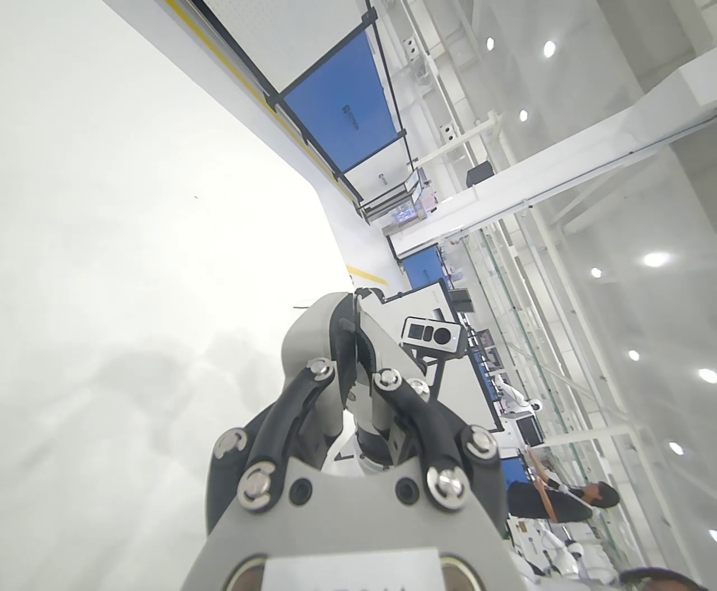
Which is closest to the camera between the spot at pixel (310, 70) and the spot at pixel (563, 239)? spot at pixel (310, 70)
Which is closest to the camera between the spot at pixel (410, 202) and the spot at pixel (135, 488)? spot at pixel (135, 488)
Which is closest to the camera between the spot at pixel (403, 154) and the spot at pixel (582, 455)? spot at pixel (403, 154)
